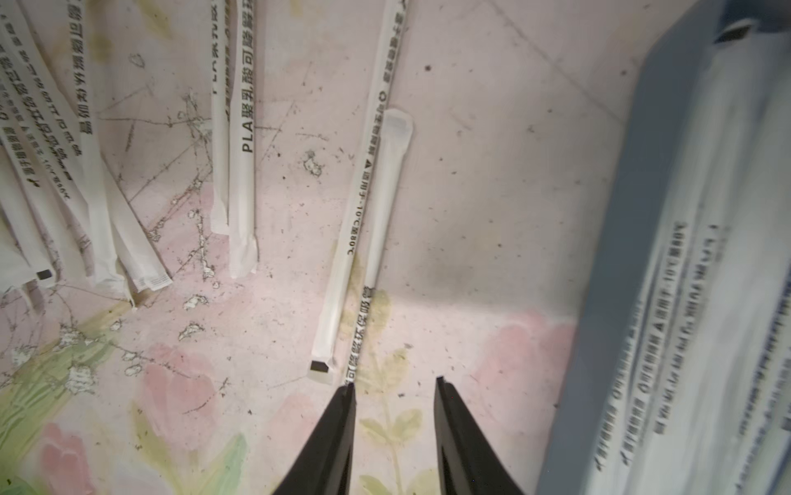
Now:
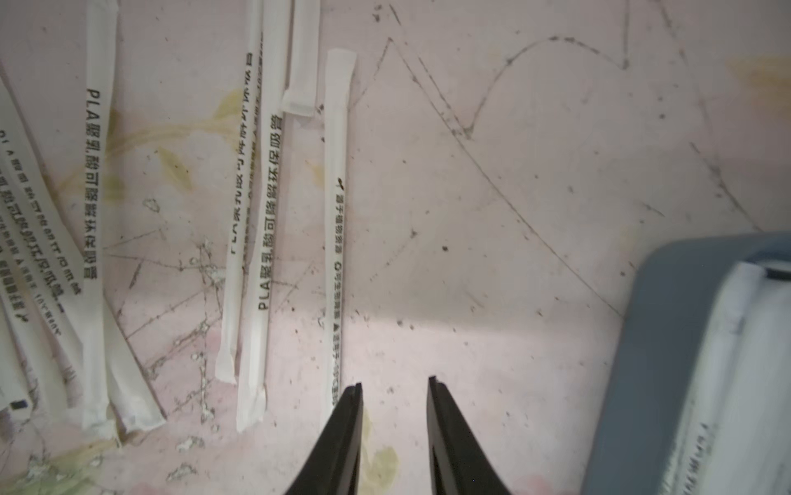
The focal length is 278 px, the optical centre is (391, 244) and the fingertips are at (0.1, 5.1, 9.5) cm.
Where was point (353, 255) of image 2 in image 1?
[334, 88]
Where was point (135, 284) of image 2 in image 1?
[131, 146]
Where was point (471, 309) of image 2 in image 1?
[458, 134]
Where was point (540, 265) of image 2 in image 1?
[530, 73]
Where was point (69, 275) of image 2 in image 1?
[69, 137]
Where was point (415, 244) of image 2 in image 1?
[397, 67]
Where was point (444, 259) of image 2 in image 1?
[428, 80]
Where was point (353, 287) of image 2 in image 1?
[336, 124]
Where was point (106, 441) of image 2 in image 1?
[122, 306]
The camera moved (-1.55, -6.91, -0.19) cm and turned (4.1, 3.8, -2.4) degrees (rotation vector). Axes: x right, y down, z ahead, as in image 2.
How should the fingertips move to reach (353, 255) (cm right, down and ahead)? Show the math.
Match in image 1: (334, 88)
Lens distortion: small
Without the rotation = (334, 88) rotated by (-4.1, -3.8, 2.4) degrees = (323, 109)
Disparity in y = 109 − 255 = -146 px
Pixels from centre = 109 − 244 = -135 px
Depth = (focal length × move down − pixels from centre × move ahead) / disparity = (278 × (-6.91) − (-135) × (-0.19)) / (-146) = (-1920.98 − 25.65) / (-146) = -1946.63 / (-146) = 13.3 cm
Right of the camera = (x − centre x) × depth / focal length = (353 − 391) × 13.3 / 278 = -1.8 cm
Down from the camera = (y − centre y) × depth / focal length = (255 − 244) × 13.3 / 278 = 0.5 cm
Offset = (right, down, depth) − fingertips = (-1.8, 0.5, 13.3) − (0.1, 5.1, 9.5) = (-1.9, -4.6, 3.8) cm
Is that point where the fingertips would close? no
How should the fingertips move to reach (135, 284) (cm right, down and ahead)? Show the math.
Match in image 1: (131, 146)
Lens distortion: small
Without the rotation = (131, 146) rotated by (-4.1, -3.8, 2.4) degrees = (106, 151)
Disparity in y = 151 − 284 = -133 px
Pixels from centre = 151 − 244 = -93 px
Depth = (focal length × move down − pixels from centre × move ahead) / disparity = (278 × (-6.91) − (-93) × (-0.19)) / (-133) = (-1920.98 − 17.67) / (-133) = -1938.65 / (-133) = 14.6 cm
Right of the camera = (x − centre x) × depth / focal length = (135 − 391) × 14.6 / 278 = -13.4 cm
Down from the camera = (y − centre y) × depth / focal length = (284 − 244) × 14.6 / 278 = 2.1 cm
Offset = (right, down, depth) − fingertips = (-13.4, 2.1, 14.6) − (0.1, 5.1, 9.5) = (-13.5, -3.0, 5.1) cm
Is that point where the fingertips would close? no
